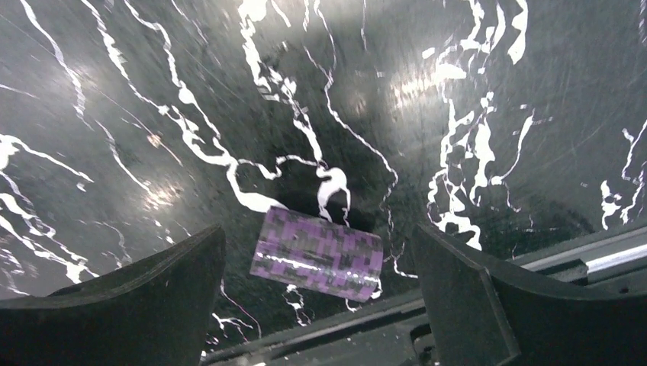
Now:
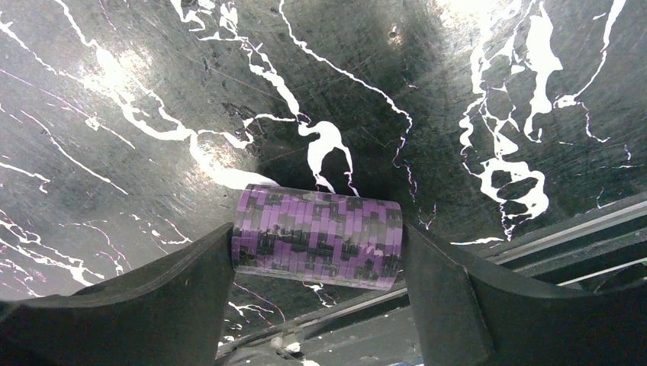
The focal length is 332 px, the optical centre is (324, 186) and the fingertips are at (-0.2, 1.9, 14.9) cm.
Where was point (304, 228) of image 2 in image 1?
[314, 242]
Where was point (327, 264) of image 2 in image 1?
[327, 272]
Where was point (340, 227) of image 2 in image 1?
[340, 245]
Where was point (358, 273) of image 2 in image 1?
[348, 282]
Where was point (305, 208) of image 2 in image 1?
[315, 228]
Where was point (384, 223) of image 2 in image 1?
[371, 246]
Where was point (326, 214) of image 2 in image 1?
[330, 234]
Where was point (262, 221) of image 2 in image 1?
[284, 232]
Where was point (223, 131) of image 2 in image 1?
[259, 163]
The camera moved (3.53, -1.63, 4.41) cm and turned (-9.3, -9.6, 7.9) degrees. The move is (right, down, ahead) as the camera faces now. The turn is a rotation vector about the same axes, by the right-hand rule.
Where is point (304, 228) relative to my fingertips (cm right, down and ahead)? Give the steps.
Same point in image 1: (314, 242)
Lens distortion: small
Without the rotation = (314, 242) rotated by (9.3, 9.6, -7.9) degrees = (374, 185)
Disparity in x = 374 - 304 = 70 px
Pixels from centre = 374 - 324 = 50 px
Depth = (focal length * move right - pixels from centre * move ahead) / disparity = (332 * 3.53 - 50 * 4.41) / 70 = (1171.96 - 220.5) / 70 = 951.46 / 70 = 13.6 cm
Right of the camera = (x - centre x) * depth / focal length = (304 - 324) * 13.6 / 332 = -0.8 cm
Down from the camera = (y - centre y) * depth / focal length = (228 - 186) * 13.6 / 332 = 1.7 cm
Offset = (right, down, depth) - fingertips = (-0.8, 1.7, 13.6) - (-0.2, 1.9, 14.9) = (-0.6, -0.2, -1.3) cm
If I closed now, would that point be between the fingertips? maybe
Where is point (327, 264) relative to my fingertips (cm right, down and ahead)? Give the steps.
Same point in image 1: (327, 272)
Lens distortion: small
Without the rotation = (327, 272) rotated by (9.3, 9.6, -7.9) degrees = (390, 212)
Disparity in x = 390 - 327 = 63 px
Pixels from centre = 390 - 324 = 66 px
Depth = (focal length * move right - pixels from centre * move ahead) / disparity = (332 * 3.53 - 66 * 4.41) / 63 = (1171.96 - 291.06) / 63 = 880.9 / 63 = 14.0 cm
Right of the camera = (x - centre x) * depth / focal length = (327 - 324) * 14.0 / 332 = 0.1 cm
Down from the camera = (y - centre y) * depth / focal length = (264 - 186) * 14.0 / 332 = 3.3 cm
Offset = (right, down, depth) - fingertips = (0.1, 3.3, 14.0) - (-0.2, 1.9, 14.9) = (0.3, 1.4, -0.9) cm
If I closed now, would that point be between the fingertips? yes
